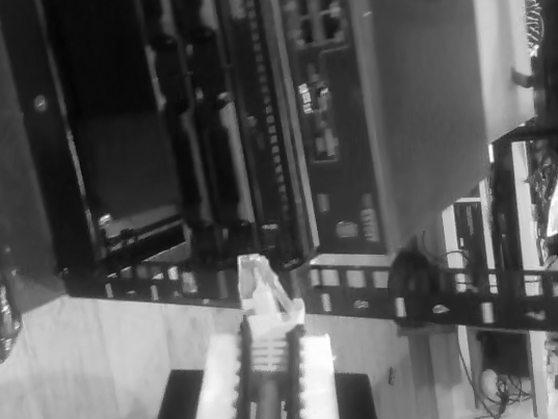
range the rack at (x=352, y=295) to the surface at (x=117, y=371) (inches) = 52.2
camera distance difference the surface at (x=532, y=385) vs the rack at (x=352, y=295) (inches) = 98.9
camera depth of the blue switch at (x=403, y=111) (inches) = 14.5
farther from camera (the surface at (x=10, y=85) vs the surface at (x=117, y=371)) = surface at (x=117, y=371)
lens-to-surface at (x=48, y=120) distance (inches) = 18.3
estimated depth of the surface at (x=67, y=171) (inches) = 18.5
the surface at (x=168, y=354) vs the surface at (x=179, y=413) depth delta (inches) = 63.7
